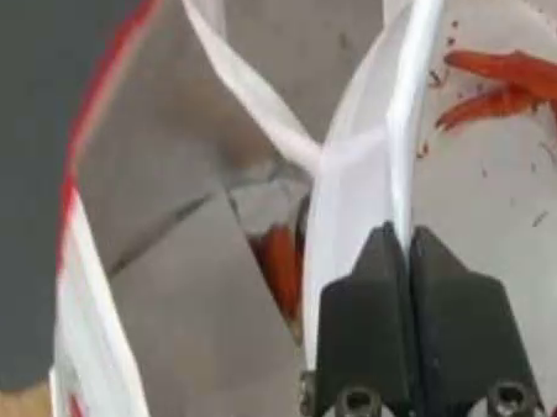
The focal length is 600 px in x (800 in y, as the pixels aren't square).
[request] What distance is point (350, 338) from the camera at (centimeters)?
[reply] Estimated at 10.8 centimeters.
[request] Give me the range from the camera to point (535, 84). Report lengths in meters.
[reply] Its depth is about 0.218 meters.
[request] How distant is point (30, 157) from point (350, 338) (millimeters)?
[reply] About 426 millimeters, straight-line.
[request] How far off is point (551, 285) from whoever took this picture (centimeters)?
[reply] About 22.2 centimeters from the camera.
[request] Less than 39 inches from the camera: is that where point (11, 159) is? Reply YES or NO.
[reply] YES.
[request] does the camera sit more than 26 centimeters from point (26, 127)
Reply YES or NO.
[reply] YES.
